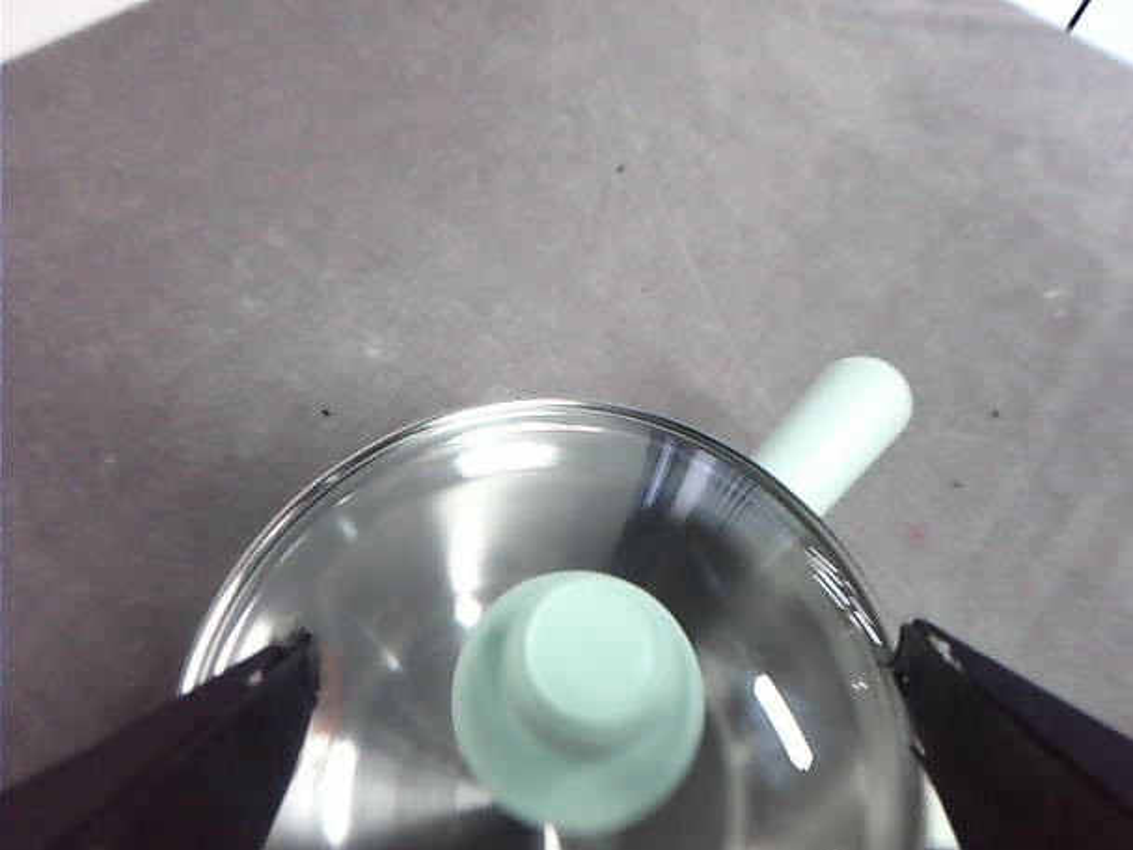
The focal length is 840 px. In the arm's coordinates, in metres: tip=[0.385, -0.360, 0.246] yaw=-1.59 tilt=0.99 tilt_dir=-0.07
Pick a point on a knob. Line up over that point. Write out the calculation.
Knob: pixel (580, 696)
Where the gripper would land: (603, 718)
Gap right in the image ≈ -0.004 m
Gap up in the image ≈ 0.004 m
Image right, in the arm's axes = (cos(yaw), sin(yaw)) = (cos(-1.59), sin(-1.59)) = (-0.019, -1.000)
Image up, in the arm's axes = (-sin(yaw), cos(yaw)) = (1.000, -0.019)
Move = gap right · image right + gap up · image up = -0.004 · (-0.019, -1.000) + 0.004 · (1.000, -0.019) = (0.004, 0.004) m
New position = tip + move = (0.385, -0.360) + (0.004, 0.004) = (0.389, -0.356) m
Distance to move = √(0.004² + 0.004²) = 0.006 m
Already lined up (within 0.02 m)? 0.006 < 0.02, so yes
